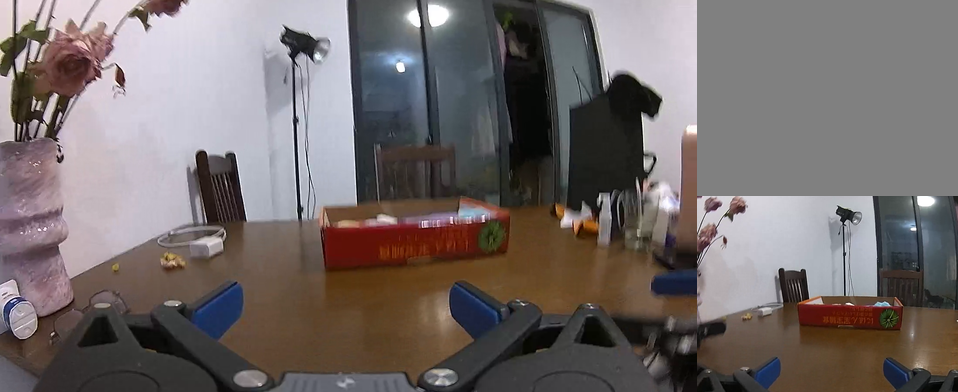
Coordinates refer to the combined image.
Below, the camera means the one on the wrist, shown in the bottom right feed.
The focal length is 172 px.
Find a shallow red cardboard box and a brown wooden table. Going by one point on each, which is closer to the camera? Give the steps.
Shallow red cardboard box: at (850, 317), depth ~ 50.7 cm
Brown wooden table: at (850, 355), depth ~ 34.0 cm
Compare the depths: 34.0 < 50.7
Answer: brown wooden table
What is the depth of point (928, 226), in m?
1.80
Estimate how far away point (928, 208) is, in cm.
171.0
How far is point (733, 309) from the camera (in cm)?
82.0
